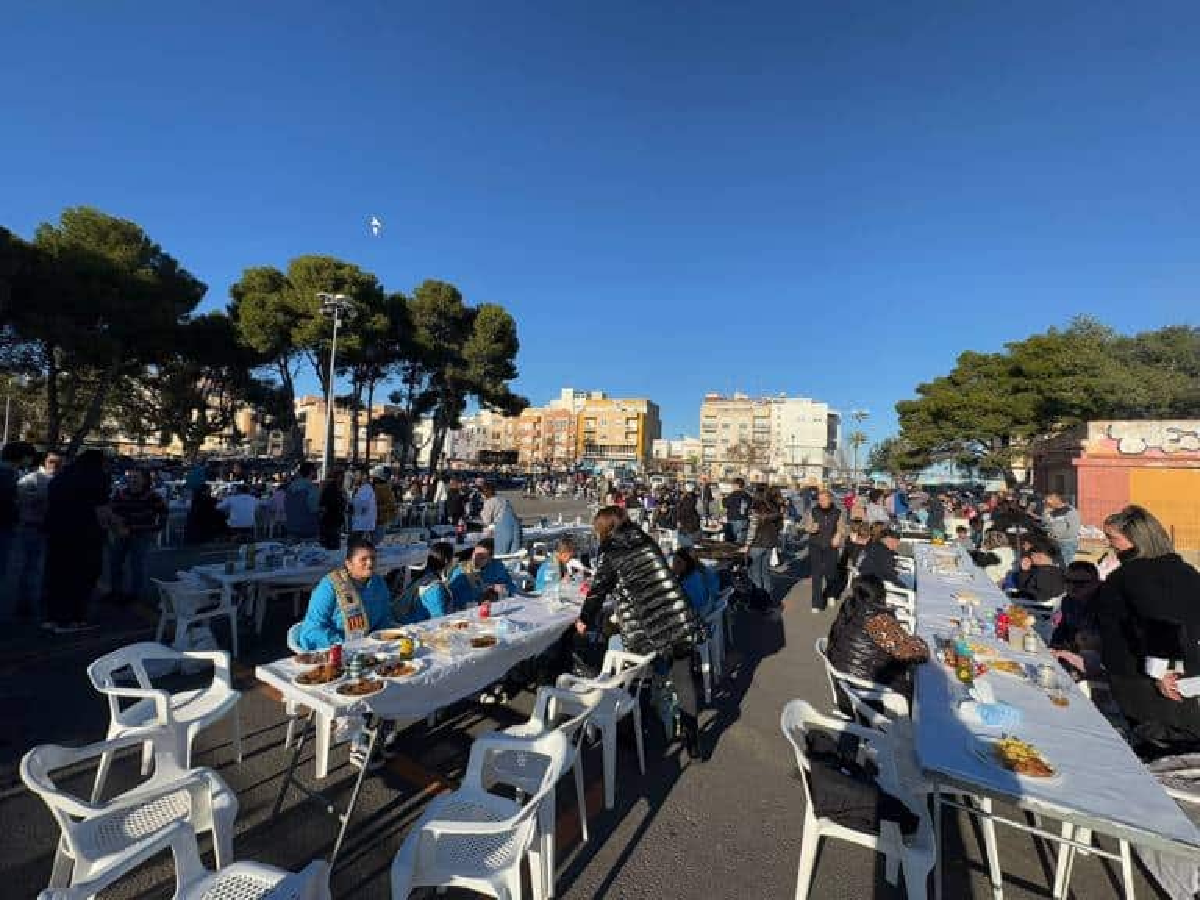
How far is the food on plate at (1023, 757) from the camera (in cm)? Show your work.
Opposite edges: (994, 743), (1053, 775)
True size ~ 25.1 cm
Size in the image = sqrt((1053 - 994)**2 + (775 - 743)**2) = 67 px
Focal length ~ 570 px
Depth = focal length * true size / size in the image = 570 * 25.1 / 67 = 213.5 cm
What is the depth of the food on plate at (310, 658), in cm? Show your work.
Opposite edges: (295, 658), (327, 657)
True size ~ 16.6 cm
Size in the image = sqrt((327 - 295)**2 + (658 - 657)**2) = 32 px
Depth = focal length * true size / size in the image = 570 * 16.6 / 32 = 295.7 cm
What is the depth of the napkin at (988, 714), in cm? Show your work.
Opposite edges: (957, 711), (1020, 717)
True size ~ 27.7 cm
Size in the image = sqrt((1020 - 957)**2 + (717 - 711)**2) = 63 px
Depth = focal length * true size / size in the image = 570 * 27.7 / 63 = 250.6 cm
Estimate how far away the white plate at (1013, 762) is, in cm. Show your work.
Opposite edges: (965, 747), (1060, 774)
True size ~ 37.3 cm
Size in the image = sqrt((1060 - 965)**2 + (774 - 747)**2) = 99 px
Depth = focal length * true size / size in the image = 570 * 37.3 / 99 = 214.8 cm
